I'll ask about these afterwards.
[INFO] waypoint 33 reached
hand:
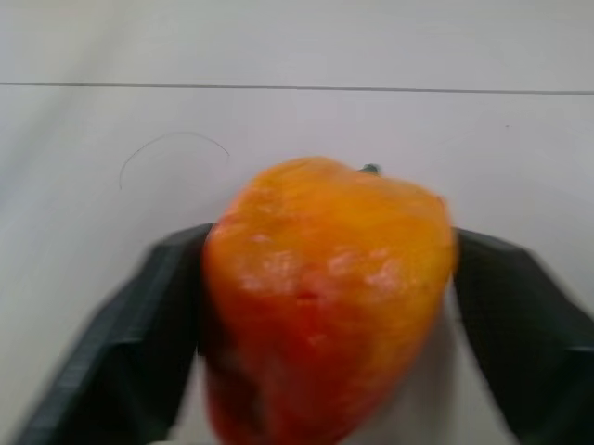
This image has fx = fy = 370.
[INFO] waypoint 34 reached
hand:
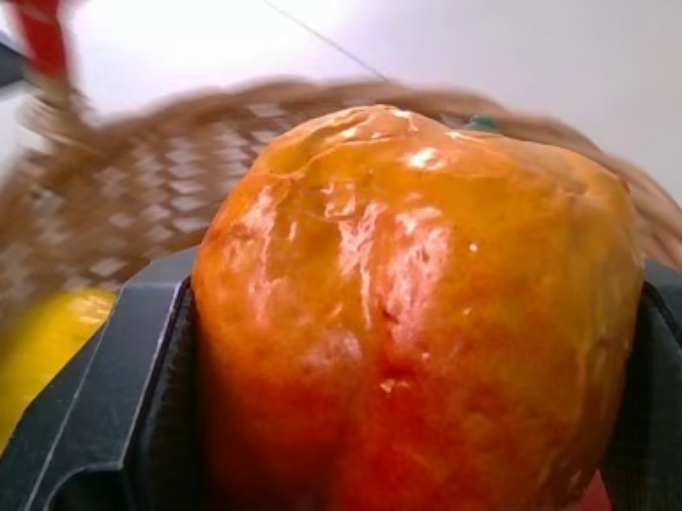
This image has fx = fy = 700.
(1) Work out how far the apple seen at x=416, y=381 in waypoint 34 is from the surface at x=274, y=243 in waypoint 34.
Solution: 20mm
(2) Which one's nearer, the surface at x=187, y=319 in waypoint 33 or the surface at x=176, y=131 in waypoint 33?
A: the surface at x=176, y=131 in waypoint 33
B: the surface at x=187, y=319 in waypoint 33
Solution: B
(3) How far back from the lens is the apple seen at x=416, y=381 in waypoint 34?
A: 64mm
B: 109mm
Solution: A
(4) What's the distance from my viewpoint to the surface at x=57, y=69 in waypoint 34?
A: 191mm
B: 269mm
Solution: A
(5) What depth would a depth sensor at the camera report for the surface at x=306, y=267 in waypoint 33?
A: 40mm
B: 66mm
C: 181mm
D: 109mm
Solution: B
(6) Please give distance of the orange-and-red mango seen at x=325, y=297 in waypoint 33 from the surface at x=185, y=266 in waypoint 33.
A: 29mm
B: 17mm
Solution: A
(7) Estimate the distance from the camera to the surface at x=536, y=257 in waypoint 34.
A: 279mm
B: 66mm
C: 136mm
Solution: B
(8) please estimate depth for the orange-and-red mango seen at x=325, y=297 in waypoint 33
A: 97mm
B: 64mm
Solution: B
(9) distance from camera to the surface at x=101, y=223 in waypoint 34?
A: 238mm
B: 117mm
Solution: A
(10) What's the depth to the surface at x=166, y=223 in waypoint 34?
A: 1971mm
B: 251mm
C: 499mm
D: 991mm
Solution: B
